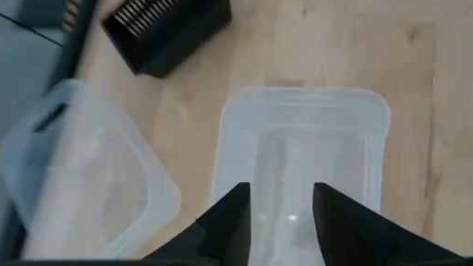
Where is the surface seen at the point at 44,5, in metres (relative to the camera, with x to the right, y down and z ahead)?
(-1.153, -0.762, 1.895)

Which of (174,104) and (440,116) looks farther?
(174,104)

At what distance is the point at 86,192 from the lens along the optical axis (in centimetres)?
42.3

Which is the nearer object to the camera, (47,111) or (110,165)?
(47,111)

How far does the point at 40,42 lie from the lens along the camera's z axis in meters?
1.836

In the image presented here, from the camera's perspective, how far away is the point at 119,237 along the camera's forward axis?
38.9cm

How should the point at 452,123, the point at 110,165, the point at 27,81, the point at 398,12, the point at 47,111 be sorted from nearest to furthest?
the point at 452,123
the point at 398,12
the point at 47,111
the point at 110,165
the point at 27,81

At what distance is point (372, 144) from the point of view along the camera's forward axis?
1.017 ft

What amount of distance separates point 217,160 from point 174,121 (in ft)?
0.270

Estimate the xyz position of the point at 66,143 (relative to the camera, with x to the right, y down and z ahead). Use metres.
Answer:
(-0.250, 0.016, 0.456)

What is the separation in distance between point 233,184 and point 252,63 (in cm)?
15.3

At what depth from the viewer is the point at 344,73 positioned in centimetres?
33.8

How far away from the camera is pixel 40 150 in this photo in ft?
1.364

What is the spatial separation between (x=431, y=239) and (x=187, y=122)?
30.2 centimetres

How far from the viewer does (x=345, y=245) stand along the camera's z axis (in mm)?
75

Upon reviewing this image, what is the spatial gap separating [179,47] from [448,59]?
1.015 ft

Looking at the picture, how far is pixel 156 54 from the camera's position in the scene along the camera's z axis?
1.217ft
